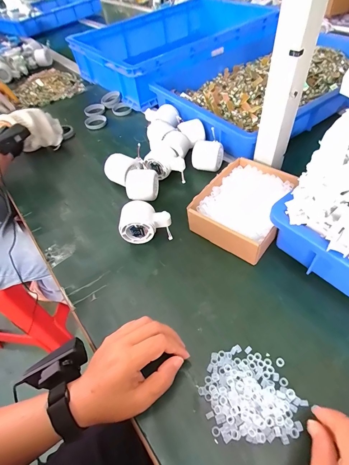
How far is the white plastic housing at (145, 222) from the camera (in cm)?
46.0
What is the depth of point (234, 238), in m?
0.439
